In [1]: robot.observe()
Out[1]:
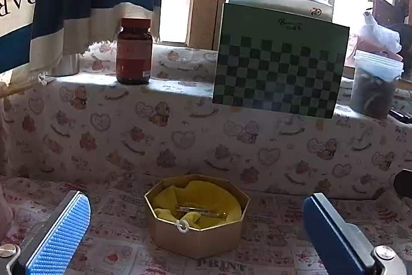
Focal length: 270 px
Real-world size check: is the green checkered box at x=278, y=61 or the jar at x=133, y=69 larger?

green checkered box

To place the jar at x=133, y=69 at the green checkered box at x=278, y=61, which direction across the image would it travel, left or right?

right

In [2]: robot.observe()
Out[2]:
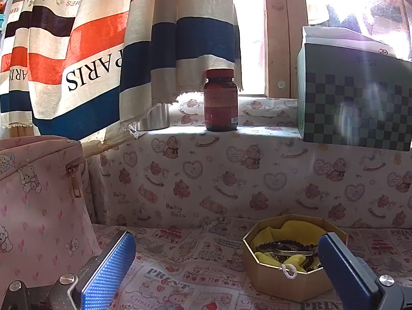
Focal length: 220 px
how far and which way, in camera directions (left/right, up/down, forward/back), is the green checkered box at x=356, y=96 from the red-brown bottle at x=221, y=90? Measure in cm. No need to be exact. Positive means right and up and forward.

[+18, -3, -9]

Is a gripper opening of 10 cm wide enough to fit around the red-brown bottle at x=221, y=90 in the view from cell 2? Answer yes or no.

Yes.

